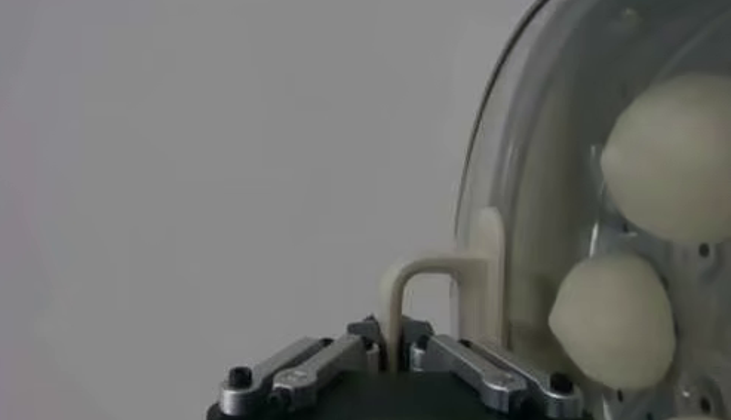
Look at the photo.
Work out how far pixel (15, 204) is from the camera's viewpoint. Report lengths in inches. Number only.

20.8

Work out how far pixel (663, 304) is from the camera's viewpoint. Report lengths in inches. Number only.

9.3

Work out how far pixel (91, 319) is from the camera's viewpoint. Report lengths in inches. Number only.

20.9

